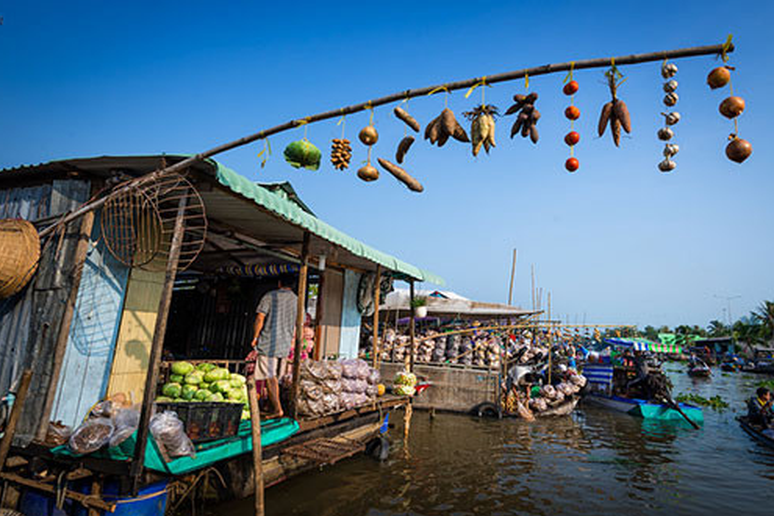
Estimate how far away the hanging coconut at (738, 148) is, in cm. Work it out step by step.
Edge pixels: (726, 143), (750, 156)
Actual size ≈ 17.7 cm
Size in pixels = √((750 - 726)² + (156 - 143)²) = 27 px
Focal length ≈ 430 px
Depth = focal length · actual size / size in pixels = 430 · 17.7 / 27 = 281.9 cm
